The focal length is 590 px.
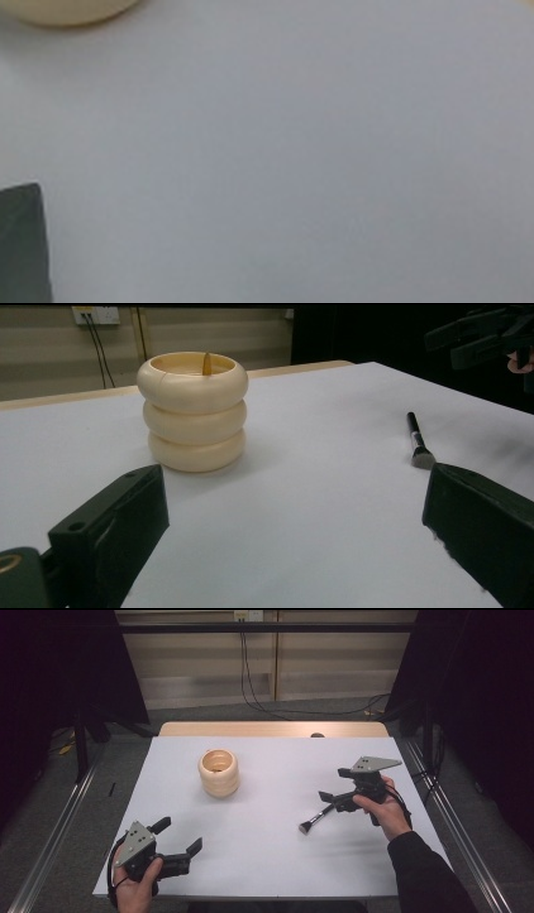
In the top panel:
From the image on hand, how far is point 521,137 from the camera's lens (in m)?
0.279

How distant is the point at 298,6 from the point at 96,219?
6.99 inches

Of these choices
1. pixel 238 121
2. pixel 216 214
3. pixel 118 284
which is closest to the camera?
pixel 118 284

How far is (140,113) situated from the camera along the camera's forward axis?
0.283m

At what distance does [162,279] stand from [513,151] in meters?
0.167

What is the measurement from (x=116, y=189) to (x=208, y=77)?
3.23 inches

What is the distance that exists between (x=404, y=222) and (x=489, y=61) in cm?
12.2

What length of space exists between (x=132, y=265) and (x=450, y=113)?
166mm

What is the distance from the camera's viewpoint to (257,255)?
0.754ft

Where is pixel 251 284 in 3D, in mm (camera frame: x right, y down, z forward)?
(-6, 50, 221)

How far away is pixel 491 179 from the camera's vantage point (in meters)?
0.261

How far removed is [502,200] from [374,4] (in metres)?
0.149

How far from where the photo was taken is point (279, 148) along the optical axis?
26.9 cm

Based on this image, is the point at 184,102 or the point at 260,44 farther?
the point at 260,44

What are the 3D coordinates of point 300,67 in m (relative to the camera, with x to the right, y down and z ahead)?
(0.017, -0.043, 0.309)

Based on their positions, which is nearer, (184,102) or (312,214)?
(312,214)

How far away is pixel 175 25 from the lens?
1.086 feet

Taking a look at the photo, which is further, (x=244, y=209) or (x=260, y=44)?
(x=260, y=44)

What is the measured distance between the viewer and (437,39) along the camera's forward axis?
32.8 centimetres

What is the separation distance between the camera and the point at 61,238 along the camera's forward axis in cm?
23.2

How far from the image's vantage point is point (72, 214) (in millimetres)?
241

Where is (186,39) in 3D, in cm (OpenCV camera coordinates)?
(-4.4, -6.0, 32.2)

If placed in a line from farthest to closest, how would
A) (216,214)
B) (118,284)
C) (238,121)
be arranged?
(238,121) → (216,214) → (118,284)
